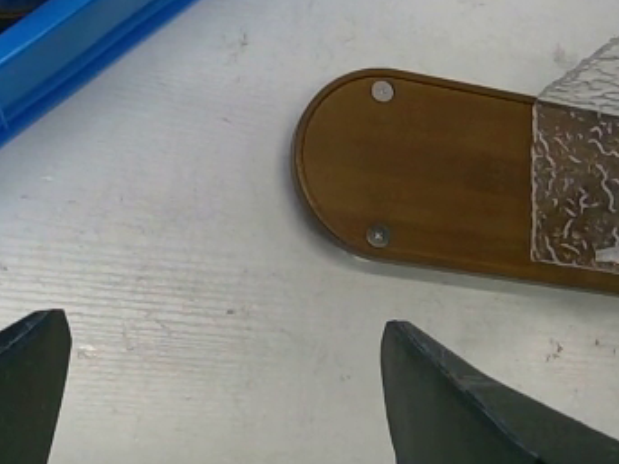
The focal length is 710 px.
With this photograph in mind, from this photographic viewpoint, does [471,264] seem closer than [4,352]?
No

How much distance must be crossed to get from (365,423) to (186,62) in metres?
0.21

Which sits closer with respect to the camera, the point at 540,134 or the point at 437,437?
the point at 437,437

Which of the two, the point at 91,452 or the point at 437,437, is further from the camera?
the point at 91,452

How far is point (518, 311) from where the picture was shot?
39.1 cm

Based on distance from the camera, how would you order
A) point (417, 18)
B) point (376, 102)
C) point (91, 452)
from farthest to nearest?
point (417, 18), point (376, 102), point (91, 452)

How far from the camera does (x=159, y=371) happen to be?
0.33 meters

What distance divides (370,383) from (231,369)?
71mm

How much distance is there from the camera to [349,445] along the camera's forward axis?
13.77 inches

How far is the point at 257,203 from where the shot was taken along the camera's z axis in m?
0.37

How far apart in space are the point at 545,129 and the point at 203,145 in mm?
182

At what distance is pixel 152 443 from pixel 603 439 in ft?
0.89

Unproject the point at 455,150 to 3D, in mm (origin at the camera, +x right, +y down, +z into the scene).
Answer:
(74, -41, 373)

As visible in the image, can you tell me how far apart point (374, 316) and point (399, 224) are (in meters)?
0.05

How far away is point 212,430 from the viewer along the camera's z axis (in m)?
0.33

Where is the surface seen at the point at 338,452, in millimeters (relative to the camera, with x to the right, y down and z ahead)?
(14, 108, 348)

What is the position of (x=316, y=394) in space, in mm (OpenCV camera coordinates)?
(3, 80, 351)

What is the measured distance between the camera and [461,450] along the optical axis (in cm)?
9.5

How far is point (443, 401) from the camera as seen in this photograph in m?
0.10

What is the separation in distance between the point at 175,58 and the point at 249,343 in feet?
0.51

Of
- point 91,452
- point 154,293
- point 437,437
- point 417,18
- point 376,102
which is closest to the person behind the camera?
point 437,437

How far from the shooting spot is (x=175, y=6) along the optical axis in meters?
0.37

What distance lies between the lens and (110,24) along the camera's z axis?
0.33 m
